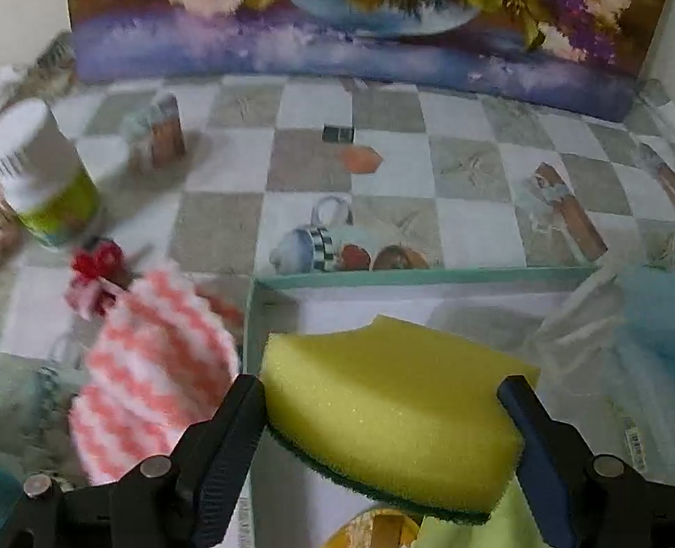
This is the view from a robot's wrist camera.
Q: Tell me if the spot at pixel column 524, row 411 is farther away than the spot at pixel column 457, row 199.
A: no
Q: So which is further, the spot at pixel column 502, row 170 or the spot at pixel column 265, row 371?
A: spot at pixel column 502, row 170
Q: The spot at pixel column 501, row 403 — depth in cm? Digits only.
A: 10.0
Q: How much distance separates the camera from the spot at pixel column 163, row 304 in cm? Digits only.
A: 19.5
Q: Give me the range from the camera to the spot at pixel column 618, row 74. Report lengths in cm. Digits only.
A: 33.6
